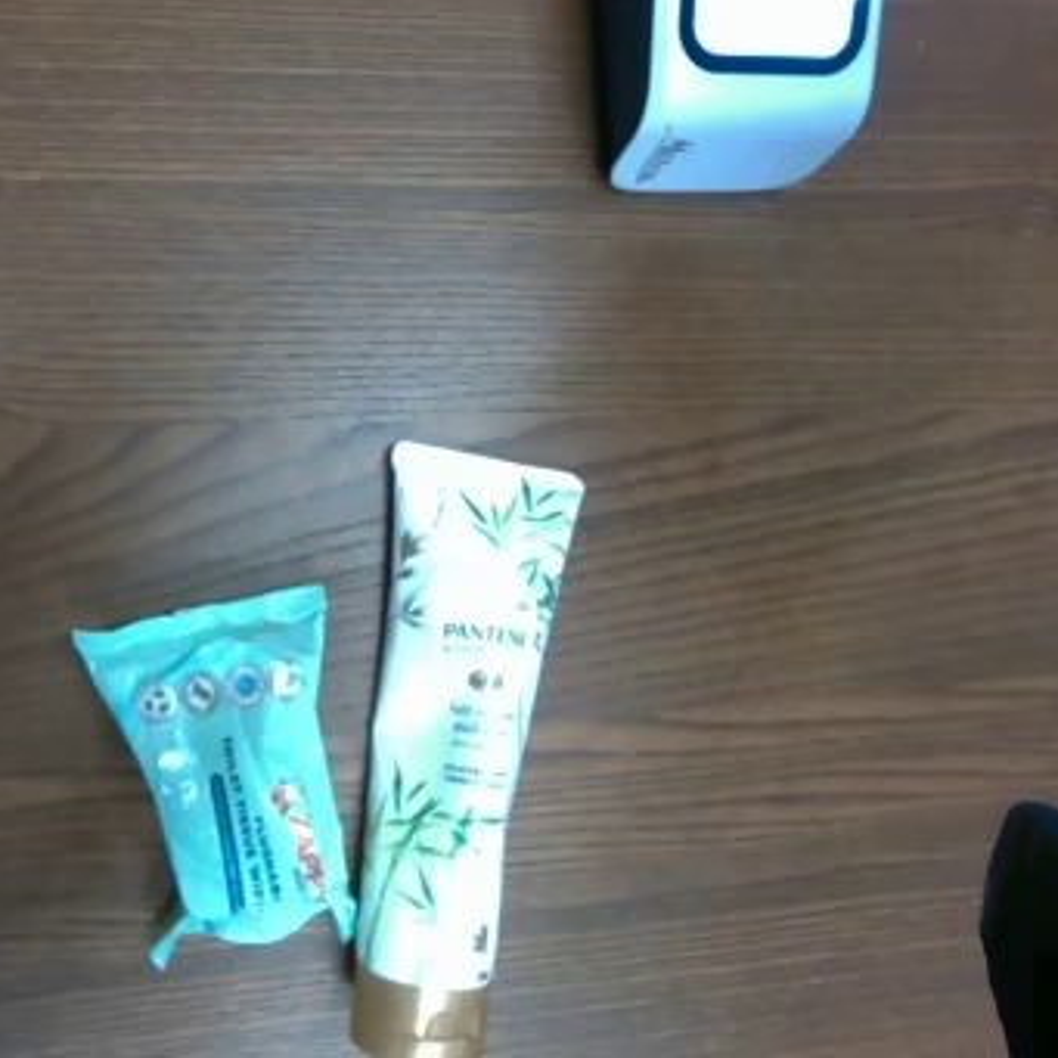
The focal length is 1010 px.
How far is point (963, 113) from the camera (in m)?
0.45
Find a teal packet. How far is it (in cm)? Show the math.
Position in the image: (206, 671)
Edge pixels: (199, 610), (244, 942)
Size in pixels = √((244 − 199)² + (942 − 610)²) = 335 px
Physical size ≈ 11.6 cm
Depth = focal length × physical size / size in pixels = 1010 × 11.6 / 335 = 35.0 cm
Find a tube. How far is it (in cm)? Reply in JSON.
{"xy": [482, 510], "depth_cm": 37.2}
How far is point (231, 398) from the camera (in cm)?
37.5
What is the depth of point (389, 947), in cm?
34.5
